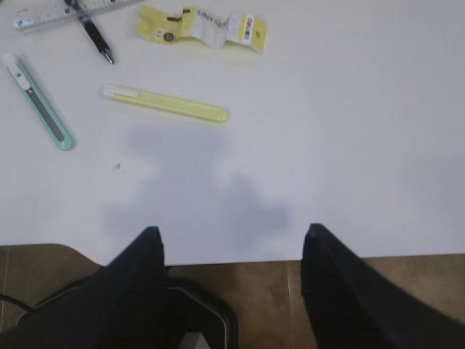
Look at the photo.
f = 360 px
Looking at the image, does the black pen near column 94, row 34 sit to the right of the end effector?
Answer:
No.
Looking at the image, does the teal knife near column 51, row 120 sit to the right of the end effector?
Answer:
No.
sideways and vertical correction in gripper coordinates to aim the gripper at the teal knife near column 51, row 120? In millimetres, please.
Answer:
Move 175mm left and 39mm down.
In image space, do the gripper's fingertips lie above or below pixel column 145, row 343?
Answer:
The gripper's fingertips appear above pixel column 145, row 343 in the photo.
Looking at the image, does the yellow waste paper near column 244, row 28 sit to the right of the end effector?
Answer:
Yes.
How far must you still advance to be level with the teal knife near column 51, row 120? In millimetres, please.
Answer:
It's 251mm.
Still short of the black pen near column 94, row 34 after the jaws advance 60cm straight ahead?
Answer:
No.
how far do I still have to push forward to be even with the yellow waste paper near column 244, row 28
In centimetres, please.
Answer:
Something like 30cm.
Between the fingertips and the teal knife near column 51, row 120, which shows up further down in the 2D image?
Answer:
The fingertips are further down in the 2D image.
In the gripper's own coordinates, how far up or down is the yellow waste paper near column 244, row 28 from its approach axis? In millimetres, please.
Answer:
Go 44mm up.
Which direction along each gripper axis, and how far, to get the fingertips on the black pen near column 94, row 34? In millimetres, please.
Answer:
You'd move 139mm left, 37mm up and 311mm forward.
